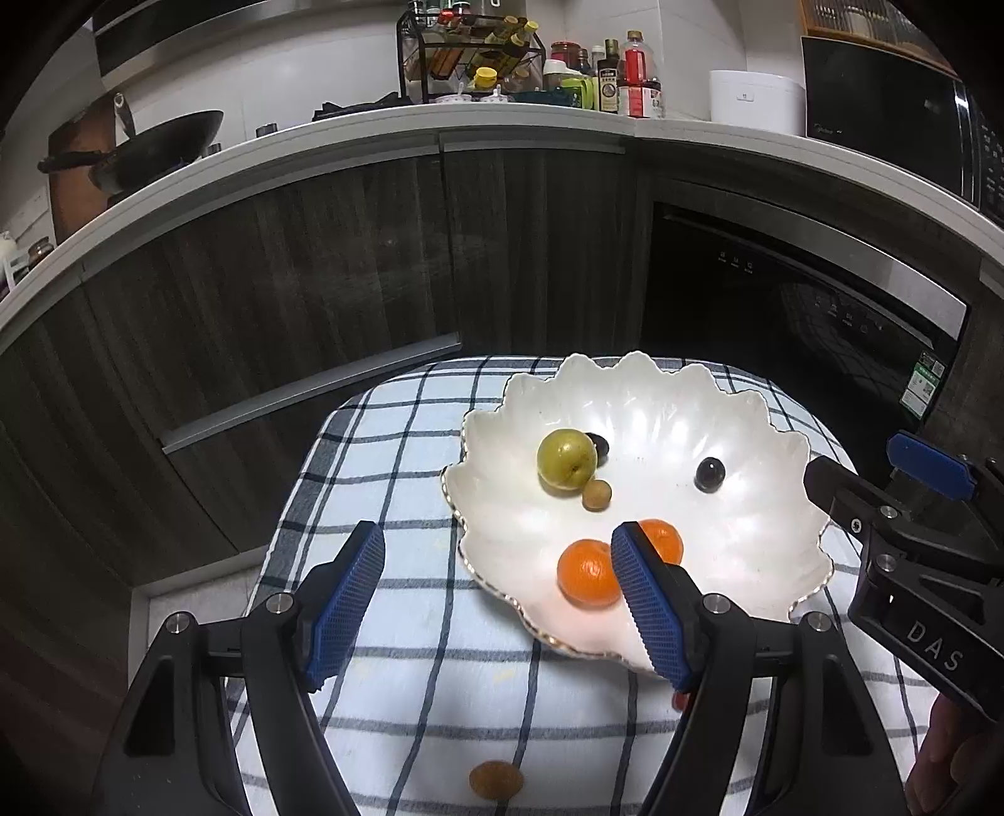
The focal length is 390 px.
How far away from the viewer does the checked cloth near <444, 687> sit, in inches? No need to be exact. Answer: approximately 8 in
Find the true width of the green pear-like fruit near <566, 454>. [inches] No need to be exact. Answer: approximately 2 in
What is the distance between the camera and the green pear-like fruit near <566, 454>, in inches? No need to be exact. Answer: approximately 11 in
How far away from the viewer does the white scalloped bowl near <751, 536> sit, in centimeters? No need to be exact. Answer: approximately 25 cm
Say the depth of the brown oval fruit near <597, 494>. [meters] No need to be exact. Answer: approximately 0.28 m
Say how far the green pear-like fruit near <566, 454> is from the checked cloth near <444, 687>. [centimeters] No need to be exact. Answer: approximately 19 cm
